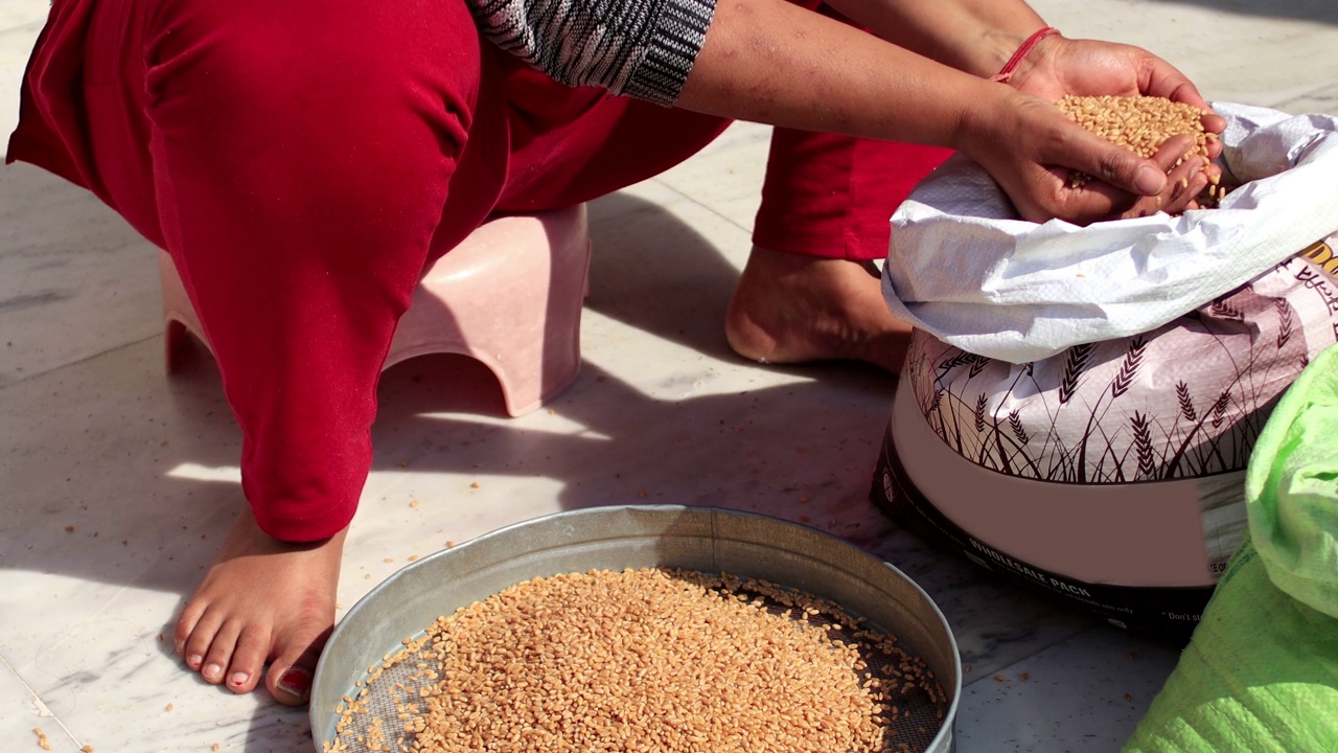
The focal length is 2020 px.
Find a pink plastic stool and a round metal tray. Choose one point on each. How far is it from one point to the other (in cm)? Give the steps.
Pink plastic stool: at (479, 304), depth ≈ 139.5 cm
Round metal tray: at (620, 553), depth ≈ 124.5 cm
Offset across the image ≈ 18.8 cm
Depth offset = 139.5 − 124.5 = 15.0 cm
Straight-line distance = √(offset across the image² + depth offset²) = √(18.8² + 15.0²) = 24.1 cm
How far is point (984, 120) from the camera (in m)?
1.148
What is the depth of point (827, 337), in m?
1.474
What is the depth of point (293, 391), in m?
1.145
